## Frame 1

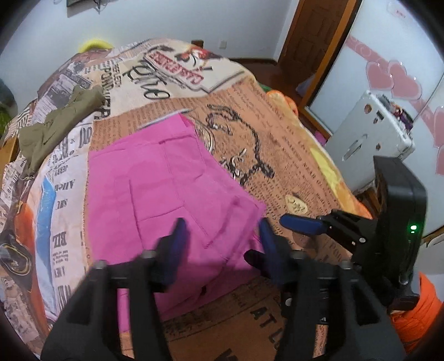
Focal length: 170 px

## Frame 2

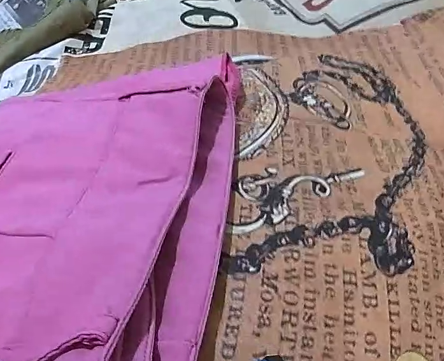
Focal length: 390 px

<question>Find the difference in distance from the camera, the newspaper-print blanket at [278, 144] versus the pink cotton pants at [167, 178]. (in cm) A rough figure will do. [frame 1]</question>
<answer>about 13 cm</answer>
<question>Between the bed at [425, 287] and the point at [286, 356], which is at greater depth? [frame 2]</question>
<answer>the bed at [425, 287]</answer>
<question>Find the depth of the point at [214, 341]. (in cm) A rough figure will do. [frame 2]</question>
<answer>about 12 cm</answer>
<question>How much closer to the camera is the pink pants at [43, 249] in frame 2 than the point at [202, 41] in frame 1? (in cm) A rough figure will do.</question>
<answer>62 cm</answer>
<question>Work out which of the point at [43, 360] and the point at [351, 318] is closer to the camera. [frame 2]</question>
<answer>the point at [43, 360]</answer>
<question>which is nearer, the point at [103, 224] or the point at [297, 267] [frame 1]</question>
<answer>the point at [297, 267]</answer>
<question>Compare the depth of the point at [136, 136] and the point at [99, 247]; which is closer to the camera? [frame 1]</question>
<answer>the point at [99, 247]</answer>
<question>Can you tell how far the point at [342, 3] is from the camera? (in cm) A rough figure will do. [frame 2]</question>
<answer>about 37 cm</answer>
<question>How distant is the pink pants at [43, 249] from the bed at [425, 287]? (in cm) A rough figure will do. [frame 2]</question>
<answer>about 16 cm</answer>
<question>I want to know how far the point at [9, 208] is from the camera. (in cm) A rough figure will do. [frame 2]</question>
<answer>about 16 cm</answer>
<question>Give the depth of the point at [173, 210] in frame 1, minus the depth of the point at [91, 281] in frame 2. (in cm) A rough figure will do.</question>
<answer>5 cm</answer>
